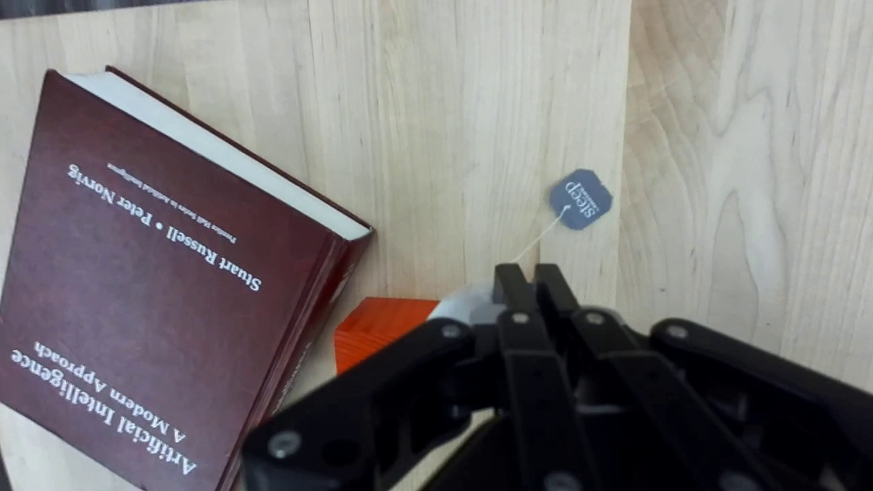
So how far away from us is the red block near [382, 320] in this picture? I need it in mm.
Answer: 278 mm.
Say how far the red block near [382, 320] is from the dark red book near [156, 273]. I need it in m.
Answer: 0.140 m.
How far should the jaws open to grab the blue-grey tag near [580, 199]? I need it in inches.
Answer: 1.1 in.
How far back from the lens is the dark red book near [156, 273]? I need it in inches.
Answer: 11.7 in.
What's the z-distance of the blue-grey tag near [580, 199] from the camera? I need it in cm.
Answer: 27.0 cm.
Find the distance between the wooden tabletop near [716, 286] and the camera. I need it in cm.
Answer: 26.7 cm.
